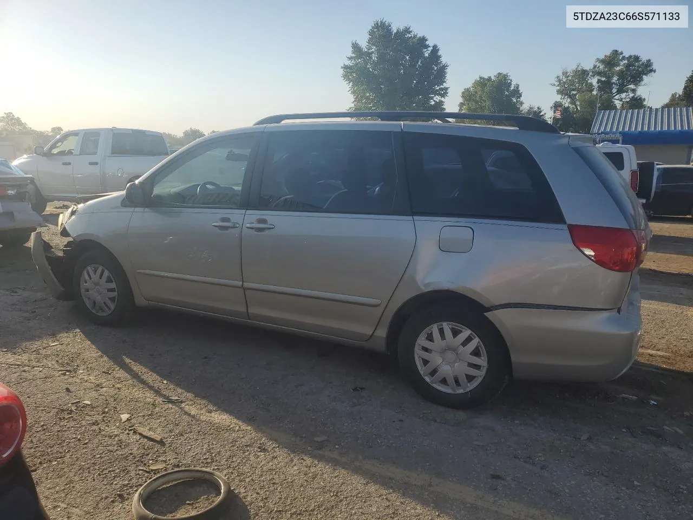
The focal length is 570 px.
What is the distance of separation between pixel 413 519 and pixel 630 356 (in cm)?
172

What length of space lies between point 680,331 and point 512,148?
3.19 meters

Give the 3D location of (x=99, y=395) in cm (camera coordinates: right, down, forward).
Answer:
(-168, 92, 385)

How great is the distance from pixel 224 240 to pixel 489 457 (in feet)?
8.23

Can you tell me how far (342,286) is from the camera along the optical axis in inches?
157

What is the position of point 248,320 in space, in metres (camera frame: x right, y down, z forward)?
(-0.79, 0.49, 4.55)

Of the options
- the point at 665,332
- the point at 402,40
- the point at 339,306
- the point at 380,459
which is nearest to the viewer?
the point at 380,459

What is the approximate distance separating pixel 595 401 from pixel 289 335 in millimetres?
2540

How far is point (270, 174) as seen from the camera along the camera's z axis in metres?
4.39

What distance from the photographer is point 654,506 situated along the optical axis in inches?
109

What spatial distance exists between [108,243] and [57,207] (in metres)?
12.5

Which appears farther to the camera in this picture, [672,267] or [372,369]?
[672,267]

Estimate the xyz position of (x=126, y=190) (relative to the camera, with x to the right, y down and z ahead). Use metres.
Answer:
(-1.94, -0.61, 4.98)

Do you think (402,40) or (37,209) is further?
(402,40)

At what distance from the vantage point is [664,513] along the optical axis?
2709 millimetres

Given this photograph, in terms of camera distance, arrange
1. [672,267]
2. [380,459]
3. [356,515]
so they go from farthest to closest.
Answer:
[672,267] > [380,459] > [356,515]

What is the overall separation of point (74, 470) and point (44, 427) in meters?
0.59

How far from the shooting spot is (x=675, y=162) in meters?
35.2

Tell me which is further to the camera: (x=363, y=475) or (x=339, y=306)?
(x=339, y=306)

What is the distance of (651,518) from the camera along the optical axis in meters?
2.67

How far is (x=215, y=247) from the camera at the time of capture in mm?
4488

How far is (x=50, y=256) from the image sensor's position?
5523 millimetres

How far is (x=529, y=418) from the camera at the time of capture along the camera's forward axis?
12.1 ft
